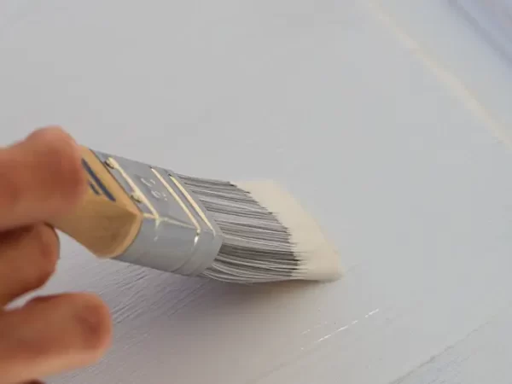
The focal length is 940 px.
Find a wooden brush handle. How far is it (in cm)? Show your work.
Location: (101, 212)
Edge pixels: (88, 148), (108, 257)
Span in pixels = sqrt((108 - 88)^2 + (257 - 148)^2) = 111 px
True span: about 2.6 cm
Depth = focal length * true span / span in pixels = 940 * 2.6 / 111 = 22.0 cm
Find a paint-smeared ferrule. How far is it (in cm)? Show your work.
Location: (165, 219)
Edge pixels: (96, 151), (202, 270)
Span in pixels = sqrt((202 - 96)^2 + (270 - 151)^2) = 159 px
True span: about 4.2 cm
Depth = focal length * true span / span in pixels = 940 * 4.2 / 159 = 24.8 cm
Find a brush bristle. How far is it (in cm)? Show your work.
Location: (263, 234)
Edge pixels: (181, 177), (338, 276)
Span in pixels = sqrt((338 - 181)^2 + (276 - 177)^2) = 186 px
True span: about 5.6 cm
Depth = focal length * true span / span in pixels = 940 * 5.6 / 186 = 28.3 cm
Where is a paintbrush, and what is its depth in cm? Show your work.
Location: (195, 224)
Edge pixels: (52, 221), (336, 254)
Span in pixels = sqrt((336 - 52)^2 + (254 - 221)^2) = 286 px
True span: about 7.8 cm
Depth = focal length * true span / span in pixels = 940 * 7.8 / 286 = 25.6 cm
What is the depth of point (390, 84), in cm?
34.0
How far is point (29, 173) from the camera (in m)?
0.188
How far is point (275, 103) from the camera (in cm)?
33.5
